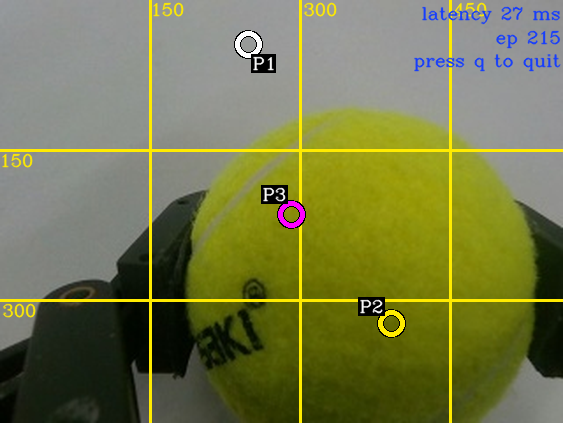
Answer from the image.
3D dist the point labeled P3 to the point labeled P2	16 millimeters
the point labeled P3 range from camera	44 millimeters
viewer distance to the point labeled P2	41 millimeters
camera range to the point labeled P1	131 millimeters
